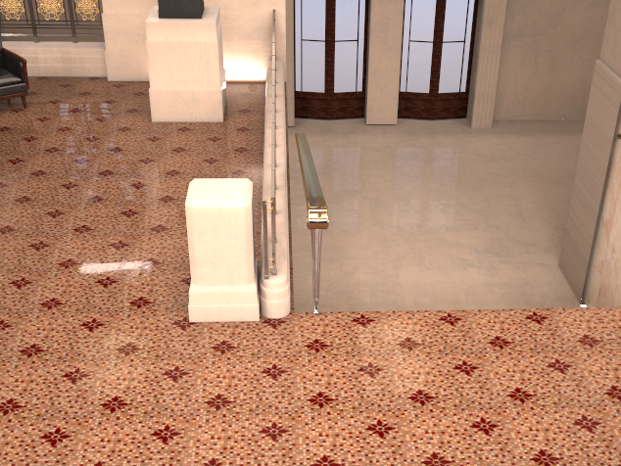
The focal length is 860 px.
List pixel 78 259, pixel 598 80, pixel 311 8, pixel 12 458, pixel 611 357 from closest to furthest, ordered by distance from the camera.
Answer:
pixel 12 458 < pixel 611 357 < pixel 78 259 < pixel 598 80 < pixel 311 8

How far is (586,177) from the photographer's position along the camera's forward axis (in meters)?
11.3

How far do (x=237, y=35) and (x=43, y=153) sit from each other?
109 inches

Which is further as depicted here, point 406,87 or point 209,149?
point 406,87

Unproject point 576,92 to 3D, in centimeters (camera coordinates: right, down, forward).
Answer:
(543, -286, 1778)

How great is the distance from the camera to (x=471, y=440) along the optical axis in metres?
4.45

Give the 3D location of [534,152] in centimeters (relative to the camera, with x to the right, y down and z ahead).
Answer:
(422, -152, 1635)

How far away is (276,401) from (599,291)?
7278 millimetres

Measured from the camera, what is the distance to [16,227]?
21.8 ft

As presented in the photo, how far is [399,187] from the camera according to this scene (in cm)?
1482

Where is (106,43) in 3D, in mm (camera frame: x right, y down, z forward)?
(-2209, -2037, 9751)

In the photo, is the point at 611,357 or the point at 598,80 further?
the point at 598,80

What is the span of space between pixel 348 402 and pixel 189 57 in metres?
4.77

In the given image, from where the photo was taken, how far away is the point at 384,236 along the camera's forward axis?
43.2ft

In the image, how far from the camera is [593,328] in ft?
17.8

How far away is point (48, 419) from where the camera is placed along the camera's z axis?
4607 mm

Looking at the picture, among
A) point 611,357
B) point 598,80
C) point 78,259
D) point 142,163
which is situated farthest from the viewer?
point 598,80

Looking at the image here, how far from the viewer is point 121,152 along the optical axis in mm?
8039

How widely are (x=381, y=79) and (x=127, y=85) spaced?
8.17 meters

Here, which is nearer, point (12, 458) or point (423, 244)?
point (12, 458)

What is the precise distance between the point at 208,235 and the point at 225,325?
0.61 m

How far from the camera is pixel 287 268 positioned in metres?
5.69

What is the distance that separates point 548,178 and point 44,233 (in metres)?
10.7
